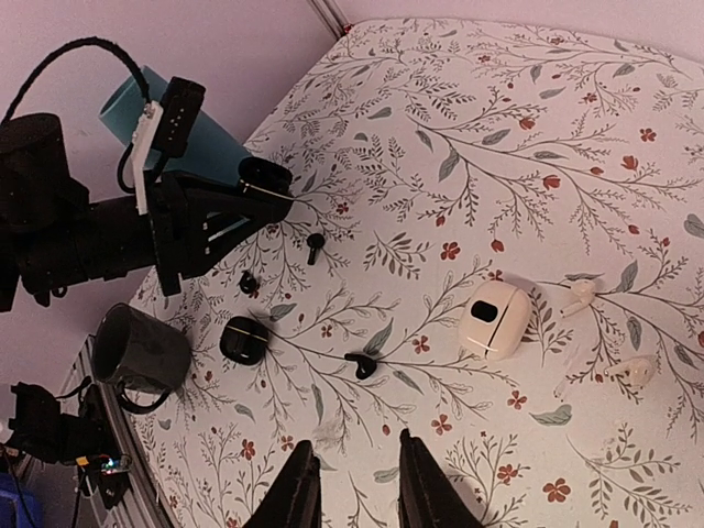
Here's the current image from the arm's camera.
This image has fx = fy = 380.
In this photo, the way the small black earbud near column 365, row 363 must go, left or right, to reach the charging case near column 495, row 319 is right.
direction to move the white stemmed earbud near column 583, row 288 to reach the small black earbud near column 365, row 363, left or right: left
